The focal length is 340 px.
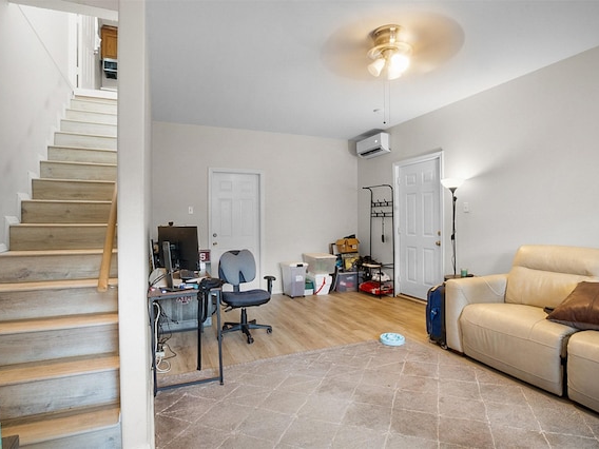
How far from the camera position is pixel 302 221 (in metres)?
5.88

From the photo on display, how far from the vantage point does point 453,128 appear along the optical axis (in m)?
4.29

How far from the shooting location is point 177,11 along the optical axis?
244 centimetres

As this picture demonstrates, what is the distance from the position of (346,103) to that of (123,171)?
3236 mm

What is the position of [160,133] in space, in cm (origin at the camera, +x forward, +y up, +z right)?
(504, 133, -202)

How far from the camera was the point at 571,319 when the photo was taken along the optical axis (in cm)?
227

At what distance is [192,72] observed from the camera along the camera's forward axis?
11.3ft

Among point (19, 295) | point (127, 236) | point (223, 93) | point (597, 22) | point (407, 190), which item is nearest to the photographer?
point (127, 236)

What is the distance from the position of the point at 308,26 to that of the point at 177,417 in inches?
113

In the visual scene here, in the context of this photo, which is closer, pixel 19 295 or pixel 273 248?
pixel 19 295

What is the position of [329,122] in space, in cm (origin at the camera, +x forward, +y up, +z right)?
(514, 153, 45)

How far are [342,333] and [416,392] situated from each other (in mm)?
1282

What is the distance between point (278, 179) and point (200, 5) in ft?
11.3

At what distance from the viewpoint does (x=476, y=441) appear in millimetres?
1835

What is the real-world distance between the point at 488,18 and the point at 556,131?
1416 millimetres

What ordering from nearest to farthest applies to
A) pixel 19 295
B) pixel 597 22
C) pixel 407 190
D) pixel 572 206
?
pixel 19 295 < pixel 597 22 < pixel 572 206 < pixel 407 190

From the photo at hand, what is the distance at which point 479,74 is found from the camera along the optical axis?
3439 mm

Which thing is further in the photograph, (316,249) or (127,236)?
(316,249)

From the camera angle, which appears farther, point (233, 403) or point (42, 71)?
point (42, 71)

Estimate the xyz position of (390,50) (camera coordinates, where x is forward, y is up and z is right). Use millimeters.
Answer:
(2770, 1418, 742)

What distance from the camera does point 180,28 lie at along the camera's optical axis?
105 inches

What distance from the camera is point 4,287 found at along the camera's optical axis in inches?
86.1

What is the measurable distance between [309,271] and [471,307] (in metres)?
2.99
